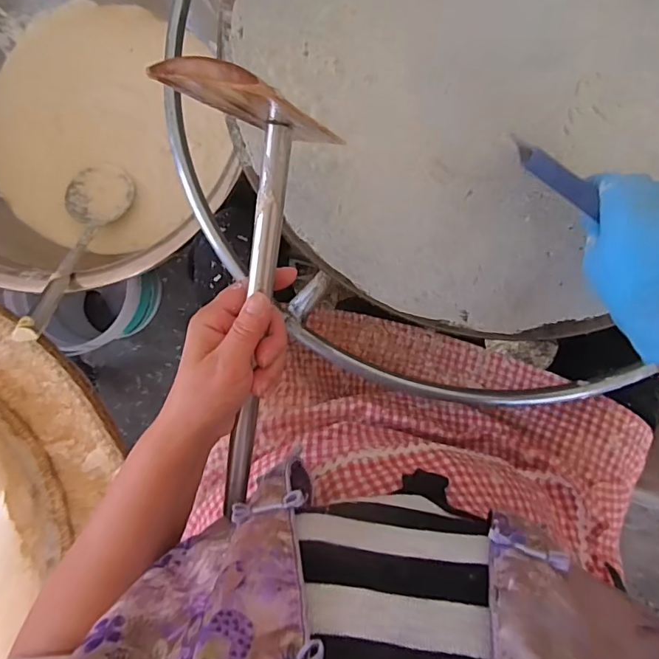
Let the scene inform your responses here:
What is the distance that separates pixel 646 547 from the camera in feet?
3.56

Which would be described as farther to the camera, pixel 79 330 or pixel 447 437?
pixel 79 330

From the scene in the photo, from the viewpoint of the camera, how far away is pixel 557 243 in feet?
1.54

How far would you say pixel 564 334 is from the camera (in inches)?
18.72

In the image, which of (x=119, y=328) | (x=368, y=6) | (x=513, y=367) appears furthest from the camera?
(x=119, y=328)

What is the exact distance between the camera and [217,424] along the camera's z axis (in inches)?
13.59

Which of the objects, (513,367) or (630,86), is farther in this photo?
(513,367)

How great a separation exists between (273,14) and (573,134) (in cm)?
32.6

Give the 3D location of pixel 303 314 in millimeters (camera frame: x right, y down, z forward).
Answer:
(-26, -20, 518)

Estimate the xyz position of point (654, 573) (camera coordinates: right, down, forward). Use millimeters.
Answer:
(686, 503, 1070)

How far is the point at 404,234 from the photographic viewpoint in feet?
1.55

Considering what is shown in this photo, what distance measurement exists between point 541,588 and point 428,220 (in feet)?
1.06

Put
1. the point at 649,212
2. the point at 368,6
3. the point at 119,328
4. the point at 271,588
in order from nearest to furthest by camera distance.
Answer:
the point at 271,588 < the point at 649,212 < the point at 368,6 < the point at 119,328

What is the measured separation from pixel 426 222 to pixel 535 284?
0.12 m

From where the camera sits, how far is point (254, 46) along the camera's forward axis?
1.547 ft

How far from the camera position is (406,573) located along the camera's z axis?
27.9cm

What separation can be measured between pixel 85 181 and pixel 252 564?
2.488 feet

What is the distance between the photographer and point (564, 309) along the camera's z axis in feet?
1.53

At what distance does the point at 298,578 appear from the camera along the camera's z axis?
0.868 feet

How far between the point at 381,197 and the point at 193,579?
350 mm

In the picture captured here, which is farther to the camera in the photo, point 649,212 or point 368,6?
point 368,6

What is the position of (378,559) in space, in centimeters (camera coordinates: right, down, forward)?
(2.9, 12.7, 28.8)
